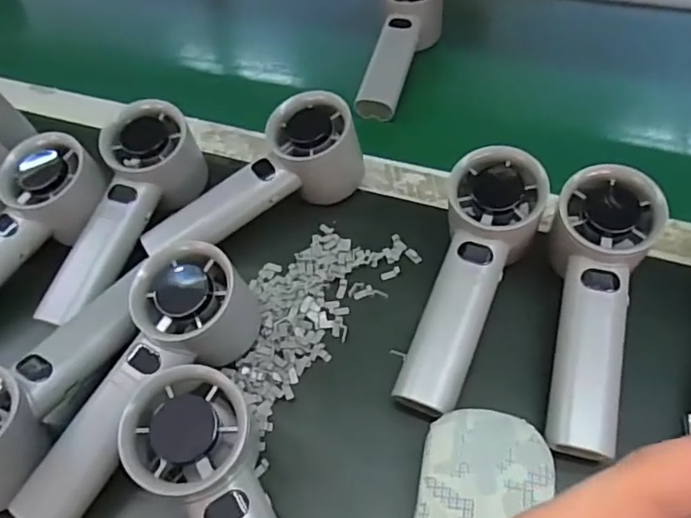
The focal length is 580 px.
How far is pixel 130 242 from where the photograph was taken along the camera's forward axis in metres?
0.38

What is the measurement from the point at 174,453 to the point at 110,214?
0.574ft

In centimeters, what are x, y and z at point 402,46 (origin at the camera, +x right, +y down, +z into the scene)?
(5.0, -18.3, 49.5)

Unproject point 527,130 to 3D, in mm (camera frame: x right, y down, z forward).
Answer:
(375, -265, 1175)

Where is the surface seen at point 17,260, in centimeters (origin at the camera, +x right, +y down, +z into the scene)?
(-20.9, 0.1, 37.4)

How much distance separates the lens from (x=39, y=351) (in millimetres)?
317

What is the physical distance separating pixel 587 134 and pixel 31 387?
1068mm

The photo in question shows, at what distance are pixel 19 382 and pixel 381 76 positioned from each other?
0.34m

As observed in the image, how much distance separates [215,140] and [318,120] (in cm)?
12.0

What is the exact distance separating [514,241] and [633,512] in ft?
0.83

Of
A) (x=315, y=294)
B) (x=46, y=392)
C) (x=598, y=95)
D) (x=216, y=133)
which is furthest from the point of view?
(x=598, y=95)

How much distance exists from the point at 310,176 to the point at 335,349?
4.67 inches

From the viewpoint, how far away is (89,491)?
0.965 feet

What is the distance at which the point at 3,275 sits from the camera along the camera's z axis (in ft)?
1.22

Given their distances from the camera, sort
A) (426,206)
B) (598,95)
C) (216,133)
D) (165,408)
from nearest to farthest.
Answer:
(165,408) < (426,206) < (216,133) < (598,95)

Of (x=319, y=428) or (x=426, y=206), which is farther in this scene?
(x=426, y=206)

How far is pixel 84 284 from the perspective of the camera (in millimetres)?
358

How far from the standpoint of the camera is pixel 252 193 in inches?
14.75

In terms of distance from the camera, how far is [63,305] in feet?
1.15

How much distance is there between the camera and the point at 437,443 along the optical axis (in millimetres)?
278

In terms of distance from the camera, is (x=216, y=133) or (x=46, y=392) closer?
(x=46, y=392)

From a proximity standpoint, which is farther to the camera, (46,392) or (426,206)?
(426,206)

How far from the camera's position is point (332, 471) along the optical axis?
30.4 centimetres
